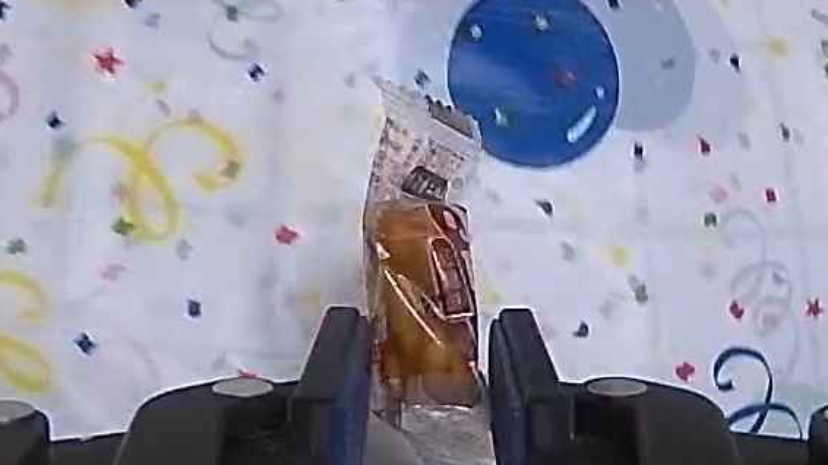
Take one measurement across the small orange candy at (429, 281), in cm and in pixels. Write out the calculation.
Physical size ≈ 1.6 cm
Edges: (362, 285), (474, 280)
Apparent size = √((474 - 362)² + (285 - 280)²) = 112 px
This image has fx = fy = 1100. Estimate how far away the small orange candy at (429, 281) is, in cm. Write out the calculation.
Distance from the camera = focal length · physical size / apparent size = 1100 · 1.6 / 112 = 15.7 cm
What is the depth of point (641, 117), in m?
0.24
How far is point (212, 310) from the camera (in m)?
0.20
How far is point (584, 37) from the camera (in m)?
0.25
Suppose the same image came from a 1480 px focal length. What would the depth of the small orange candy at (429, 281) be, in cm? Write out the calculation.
Distance from the camera = focal length · physical size / apparent size = 1480 · 1.6 / 112 = 21.1 cm
